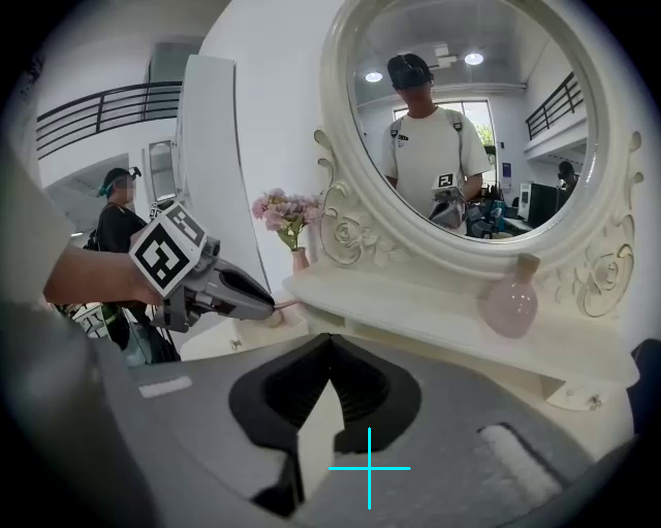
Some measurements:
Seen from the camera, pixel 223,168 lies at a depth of fifty-seven centimetres.
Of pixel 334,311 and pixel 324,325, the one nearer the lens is pixel 334,311.
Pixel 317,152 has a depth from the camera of thirty centimetres.
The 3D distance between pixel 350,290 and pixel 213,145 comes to eighty-three centimetres.
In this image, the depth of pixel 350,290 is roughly thirty centimetres.
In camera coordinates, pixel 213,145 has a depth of fifty centimetres.
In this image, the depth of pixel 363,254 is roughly thirty-three centimetres.
